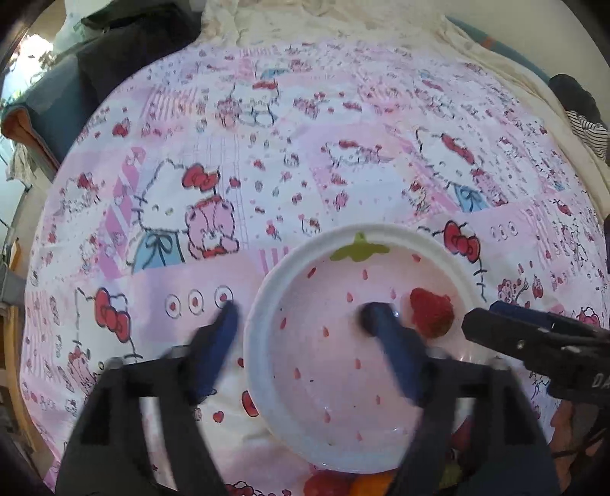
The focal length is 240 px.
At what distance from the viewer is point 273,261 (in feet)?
0.59

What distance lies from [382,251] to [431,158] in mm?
153

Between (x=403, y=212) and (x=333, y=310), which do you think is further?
(x=403, y=212)

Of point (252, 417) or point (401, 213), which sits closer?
point (252, 417)

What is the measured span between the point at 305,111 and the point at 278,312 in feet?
0.84

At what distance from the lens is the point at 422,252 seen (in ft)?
0.62

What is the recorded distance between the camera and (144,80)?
0.794ft

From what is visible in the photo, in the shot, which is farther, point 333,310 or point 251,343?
point 333,310

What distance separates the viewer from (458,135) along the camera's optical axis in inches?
10.79

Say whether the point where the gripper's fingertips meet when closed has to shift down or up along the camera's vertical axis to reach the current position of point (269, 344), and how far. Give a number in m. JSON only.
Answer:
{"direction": "down", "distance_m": 0.035}

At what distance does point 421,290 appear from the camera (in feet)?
0.58

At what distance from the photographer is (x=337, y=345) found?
17.1 centimetres

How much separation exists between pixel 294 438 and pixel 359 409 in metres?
0.06

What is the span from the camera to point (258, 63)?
36.2 centimetres

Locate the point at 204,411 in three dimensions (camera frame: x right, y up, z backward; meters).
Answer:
(-0.078, -0.127, -0.133)

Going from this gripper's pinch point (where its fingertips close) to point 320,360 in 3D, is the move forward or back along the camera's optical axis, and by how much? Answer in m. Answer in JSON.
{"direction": "forward", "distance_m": 0.033}

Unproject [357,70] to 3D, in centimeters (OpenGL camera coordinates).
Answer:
(9.5, 32.7, -34.6)

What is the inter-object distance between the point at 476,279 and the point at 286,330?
187mm

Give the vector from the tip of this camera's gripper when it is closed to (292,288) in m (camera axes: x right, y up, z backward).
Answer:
(-0.010, 0.002, -0.043)

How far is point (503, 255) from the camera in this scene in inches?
7.45

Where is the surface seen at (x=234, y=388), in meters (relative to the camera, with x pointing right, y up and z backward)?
(-0.053, -0.105, -0.143)

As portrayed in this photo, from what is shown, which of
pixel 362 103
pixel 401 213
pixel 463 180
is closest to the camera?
pixel 401 213

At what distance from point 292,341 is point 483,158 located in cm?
35.1

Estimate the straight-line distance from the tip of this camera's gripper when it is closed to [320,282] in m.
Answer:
0.06

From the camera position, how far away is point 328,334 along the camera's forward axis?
0.571 feet

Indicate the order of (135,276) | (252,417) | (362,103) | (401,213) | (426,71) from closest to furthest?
(252,417) < (135,276) < (401,213) < (362,103) < (426,71)

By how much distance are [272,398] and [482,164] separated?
1.196ft
